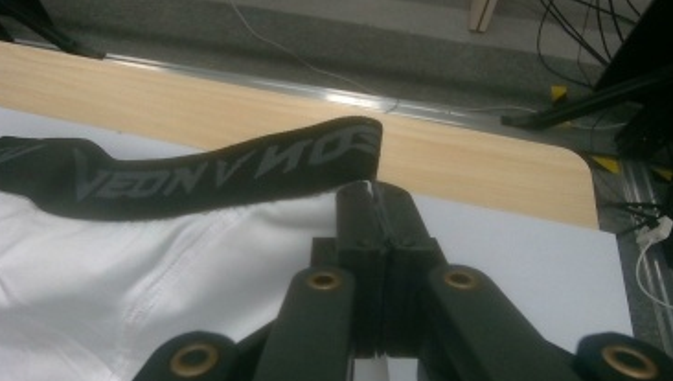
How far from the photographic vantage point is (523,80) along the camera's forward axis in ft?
4.70

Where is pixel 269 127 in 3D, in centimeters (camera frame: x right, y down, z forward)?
(-6.3, -5.9, 37.5)

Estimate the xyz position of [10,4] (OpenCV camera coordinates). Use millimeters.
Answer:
(-1009, -574, 1217)

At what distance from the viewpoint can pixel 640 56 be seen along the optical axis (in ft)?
3.48

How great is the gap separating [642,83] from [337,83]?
879 mm

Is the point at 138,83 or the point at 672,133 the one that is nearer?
the point at 138,83

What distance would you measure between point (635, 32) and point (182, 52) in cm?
139.9

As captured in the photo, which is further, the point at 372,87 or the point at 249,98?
the point at 372,87

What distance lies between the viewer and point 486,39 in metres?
1.54

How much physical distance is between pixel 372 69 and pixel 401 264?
142.8 centimetres

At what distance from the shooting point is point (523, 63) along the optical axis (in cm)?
147.6

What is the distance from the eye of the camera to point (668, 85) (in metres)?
1.03

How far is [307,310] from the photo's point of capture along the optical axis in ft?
0.21

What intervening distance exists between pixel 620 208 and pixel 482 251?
1089 millimetres

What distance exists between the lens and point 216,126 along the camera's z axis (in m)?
0.37

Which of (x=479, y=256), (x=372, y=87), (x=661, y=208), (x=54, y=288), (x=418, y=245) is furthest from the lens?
(x=372, y=87)

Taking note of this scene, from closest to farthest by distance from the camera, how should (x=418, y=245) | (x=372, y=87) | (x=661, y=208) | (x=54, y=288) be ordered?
(x=418, y=245) → (x=54, y=288) → (x=661, y=208) → (x=372, y=87)

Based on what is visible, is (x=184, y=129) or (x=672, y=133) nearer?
(x=184, y=129)

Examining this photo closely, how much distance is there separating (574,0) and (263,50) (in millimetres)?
1290

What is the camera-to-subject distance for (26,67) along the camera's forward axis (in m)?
0.41

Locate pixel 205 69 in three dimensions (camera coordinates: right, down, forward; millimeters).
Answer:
(-462, -427, 1396)

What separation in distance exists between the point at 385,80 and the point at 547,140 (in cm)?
56.3

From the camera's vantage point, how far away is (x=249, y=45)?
1476mm
